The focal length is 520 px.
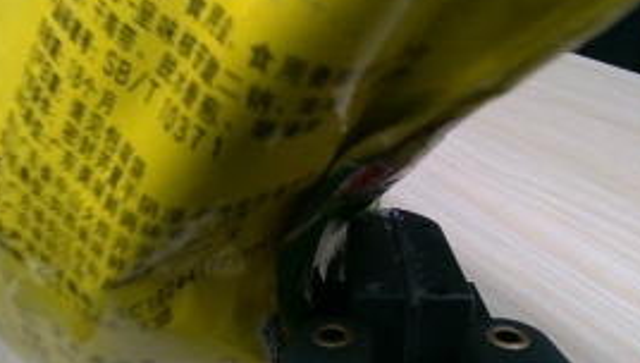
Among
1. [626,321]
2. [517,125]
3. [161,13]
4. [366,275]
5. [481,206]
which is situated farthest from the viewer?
[517,125]

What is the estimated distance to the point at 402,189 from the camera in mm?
322

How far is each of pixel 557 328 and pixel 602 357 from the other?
2.1cm

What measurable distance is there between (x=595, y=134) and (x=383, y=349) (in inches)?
14.23

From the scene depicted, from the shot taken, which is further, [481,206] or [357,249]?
[481,206]

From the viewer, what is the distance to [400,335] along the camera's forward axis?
7.6cm

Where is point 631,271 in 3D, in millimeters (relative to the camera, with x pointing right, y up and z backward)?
(160, -46, -259)

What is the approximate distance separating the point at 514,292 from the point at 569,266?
0.128ft

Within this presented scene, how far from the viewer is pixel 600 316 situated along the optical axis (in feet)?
0.768

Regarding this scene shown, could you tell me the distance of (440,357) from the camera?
0.247ft

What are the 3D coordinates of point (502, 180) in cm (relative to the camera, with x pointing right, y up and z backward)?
(11.7, 0.1, -32.9)

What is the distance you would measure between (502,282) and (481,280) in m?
0.010

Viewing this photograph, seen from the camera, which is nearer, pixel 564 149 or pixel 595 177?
pixel 595 177

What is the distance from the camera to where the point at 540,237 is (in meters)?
0.281

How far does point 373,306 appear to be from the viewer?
7.6 cm

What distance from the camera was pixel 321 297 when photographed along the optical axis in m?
0.086

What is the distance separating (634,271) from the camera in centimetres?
25.9

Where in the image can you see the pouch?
(163, 106)
